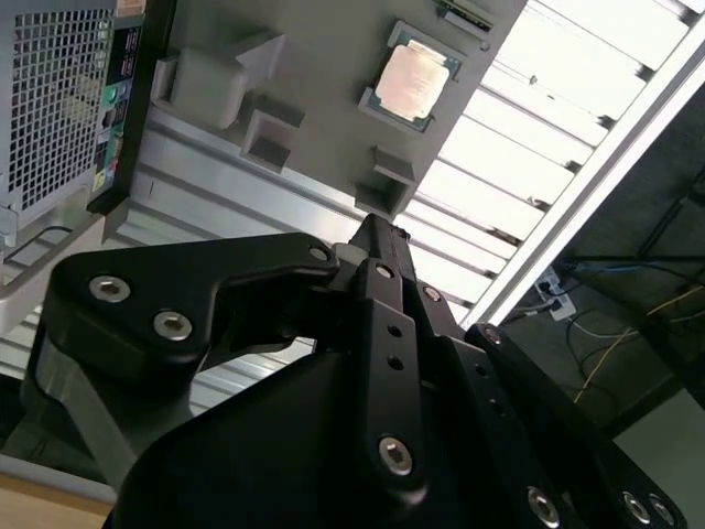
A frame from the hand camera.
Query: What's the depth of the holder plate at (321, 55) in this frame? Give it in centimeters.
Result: 31.3 cm
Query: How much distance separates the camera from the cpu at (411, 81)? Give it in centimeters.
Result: 30.5 cm
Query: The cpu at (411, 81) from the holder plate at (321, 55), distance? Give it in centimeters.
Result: 6.8 cm
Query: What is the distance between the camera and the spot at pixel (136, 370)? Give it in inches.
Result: 2.6 in
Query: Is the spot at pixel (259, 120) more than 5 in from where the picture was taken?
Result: yes
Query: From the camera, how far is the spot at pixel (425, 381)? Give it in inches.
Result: 3.7 in
